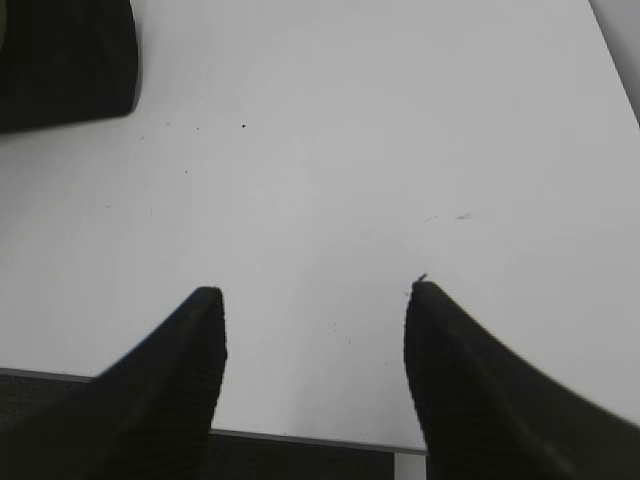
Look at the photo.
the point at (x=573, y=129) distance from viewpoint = 18.2 inches.
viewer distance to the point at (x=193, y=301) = 4.2 inches.
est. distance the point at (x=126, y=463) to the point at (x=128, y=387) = 0.7 inches.
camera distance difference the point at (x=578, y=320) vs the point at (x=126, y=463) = 11.6 inches.
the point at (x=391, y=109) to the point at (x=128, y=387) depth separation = 15.8 inches.
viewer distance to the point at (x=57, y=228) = 15.7 inches.
